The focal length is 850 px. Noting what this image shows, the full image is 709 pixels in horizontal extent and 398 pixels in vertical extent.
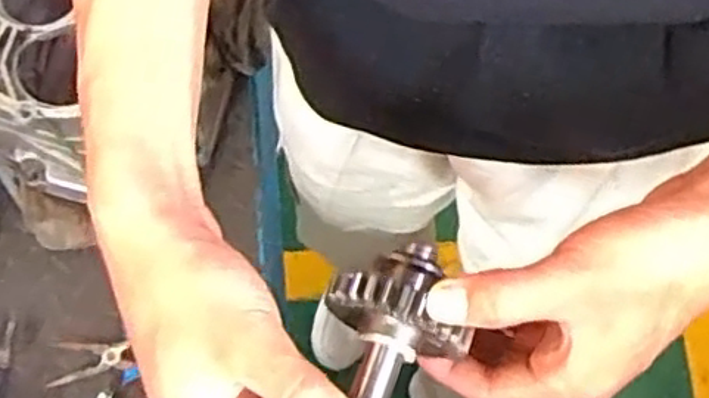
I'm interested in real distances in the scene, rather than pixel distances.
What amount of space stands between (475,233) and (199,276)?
388mm

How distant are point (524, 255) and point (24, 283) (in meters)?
0.407

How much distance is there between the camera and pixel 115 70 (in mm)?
347

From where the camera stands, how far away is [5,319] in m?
0.687

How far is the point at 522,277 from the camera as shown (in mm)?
318

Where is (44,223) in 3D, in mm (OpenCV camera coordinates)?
(-252, 20, 681)

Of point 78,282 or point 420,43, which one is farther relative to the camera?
point 78,282

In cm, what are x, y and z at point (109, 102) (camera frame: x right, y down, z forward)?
(-10.0, -4.0, 34.4)

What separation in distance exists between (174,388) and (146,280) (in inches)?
1.68

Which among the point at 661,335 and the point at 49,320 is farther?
the point at 49,320

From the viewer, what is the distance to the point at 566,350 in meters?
0.344

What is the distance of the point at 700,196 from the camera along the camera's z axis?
333mm

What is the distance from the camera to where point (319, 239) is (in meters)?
1.284

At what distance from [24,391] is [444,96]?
43.1 cm

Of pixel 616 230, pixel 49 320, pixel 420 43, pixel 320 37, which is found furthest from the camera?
pixel 49 320

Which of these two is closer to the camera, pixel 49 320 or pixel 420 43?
pixel 420 43

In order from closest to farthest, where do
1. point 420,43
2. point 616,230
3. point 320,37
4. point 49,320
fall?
point 616,230 < point 420,43 < point 320,37 < point 49,320

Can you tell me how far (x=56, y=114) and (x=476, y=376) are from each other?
351mm

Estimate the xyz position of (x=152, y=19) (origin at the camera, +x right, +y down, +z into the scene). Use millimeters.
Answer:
(-87, -77, 359)

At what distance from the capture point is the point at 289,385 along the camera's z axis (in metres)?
0.310

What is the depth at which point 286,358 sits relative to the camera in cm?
31.4

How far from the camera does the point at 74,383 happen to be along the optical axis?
0.681 metres

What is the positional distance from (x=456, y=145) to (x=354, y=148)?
0.317ft
